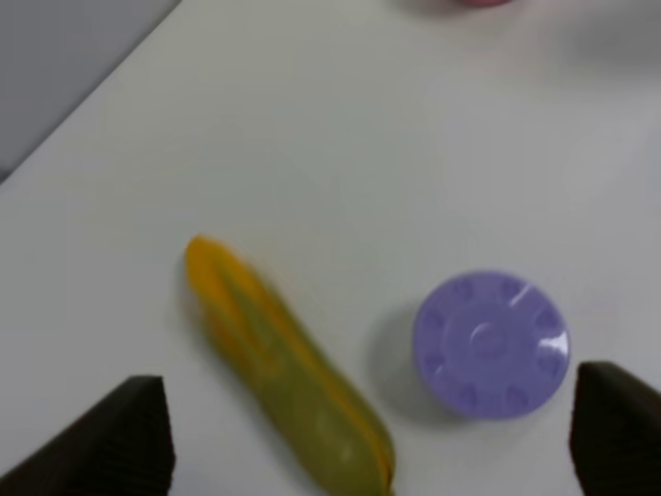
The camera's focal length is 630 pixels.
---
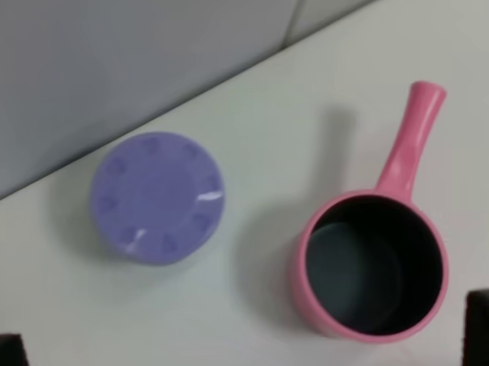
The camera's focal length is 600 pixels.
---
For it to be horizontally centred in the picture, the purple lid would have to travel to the right.
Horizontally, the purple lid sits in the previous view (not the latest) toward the right.
